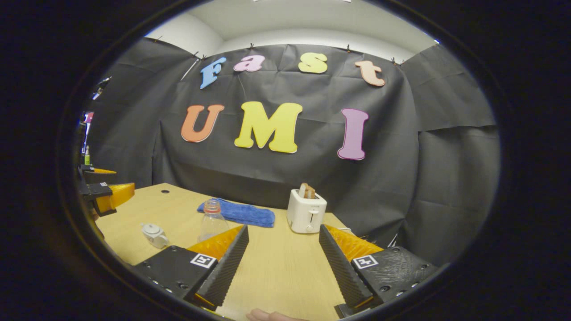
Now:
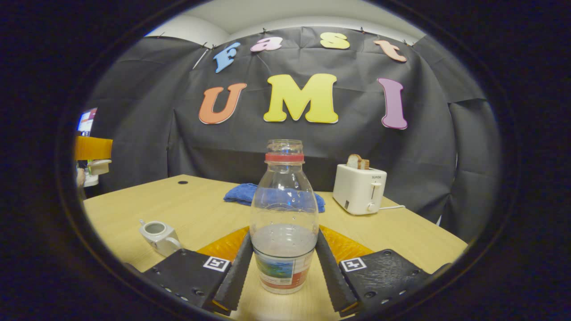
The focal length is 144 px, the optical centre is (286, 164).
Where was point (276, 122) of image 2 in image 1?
[244, 148]
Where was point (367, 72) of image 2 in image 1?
[336, 100]
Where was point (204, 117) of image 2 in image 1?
[186, 135]
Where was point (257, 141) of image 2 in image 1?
[227, 162]
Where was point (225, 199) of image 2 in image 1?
[198, 210]
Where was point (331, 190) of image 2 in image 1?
[286, 208]
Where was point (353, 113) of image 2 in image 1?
[312, 144]
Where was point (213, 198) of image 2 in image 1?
[189, 208]
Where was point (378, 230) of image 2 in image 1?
[310, 249]
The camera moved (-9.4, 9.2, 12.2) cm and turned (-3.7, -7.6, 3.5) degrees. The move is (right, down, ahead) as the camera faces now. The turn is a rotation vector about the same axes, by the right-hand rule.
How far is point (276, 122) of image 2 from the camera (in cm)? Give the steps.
In image 1: (244, 148)
Lens distortion: too large to triangulate
Estimated depth ≈ 69.9 cm
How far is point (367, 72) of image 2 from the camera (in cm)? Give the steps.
In image 1: (336, 100)
Lens distortion: too large to triangulate
Estimated depth ≈ 51.7 cm
